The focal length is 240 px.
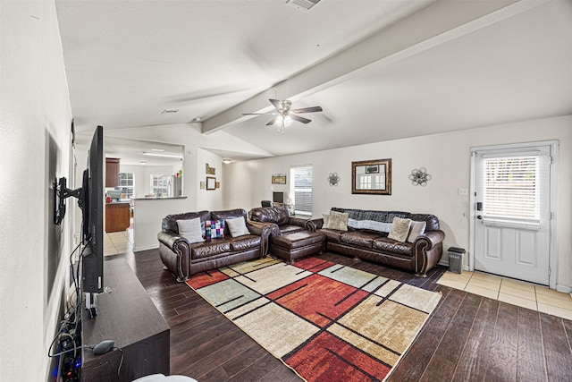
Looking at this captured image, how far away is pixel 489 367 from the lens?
1.94 metres

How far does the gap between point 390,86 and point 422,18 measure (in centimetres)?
127

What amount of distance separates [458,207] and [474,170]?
67cm

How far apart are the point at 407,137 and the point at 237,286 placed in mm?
4181

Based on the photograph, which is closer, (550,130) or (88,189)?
(88,189)

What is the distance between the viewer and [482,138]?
158 inches

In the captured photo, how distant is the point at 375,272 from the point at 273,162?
4888mm

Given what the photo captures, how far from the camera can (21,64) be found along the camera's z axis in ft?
2.38

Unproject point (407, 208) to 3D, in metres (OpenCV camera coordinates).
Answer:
(2.46, 0.36, 4.91)

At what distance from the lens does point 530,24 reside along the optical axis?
2.09 metres

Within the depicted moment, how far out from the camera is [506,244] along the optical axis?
3.81 metres

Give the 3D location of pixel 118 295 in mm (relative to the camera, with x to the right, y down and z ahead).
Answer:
(-1262, 788, 1835)

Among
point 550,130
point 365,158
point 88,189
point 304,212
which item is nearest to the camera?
point 88,189

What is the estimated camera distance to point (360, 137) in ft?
17.3

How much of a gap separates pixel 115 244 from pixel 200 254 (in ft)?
10.8

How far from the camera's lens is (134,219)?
16.8 feet

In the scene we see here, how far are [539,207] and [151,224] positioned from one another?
6886mm

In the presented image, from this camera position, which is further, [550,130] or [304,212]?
[304,212]

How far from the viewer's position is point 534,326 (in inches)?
97.9

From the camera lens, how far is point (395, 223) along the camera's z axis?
4.51 meters

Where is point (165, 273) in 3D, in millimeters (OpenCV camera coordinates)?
(-1909, 1306, 3869)

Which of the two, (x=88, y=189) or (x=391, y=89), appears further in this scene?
(x=391, y=89)

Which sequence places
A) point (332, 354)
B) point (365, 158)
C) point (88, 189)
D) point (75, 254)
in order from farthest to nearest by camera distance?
point (365, 158)
point (75, 254)
point (332, 354)
point (88, 189)
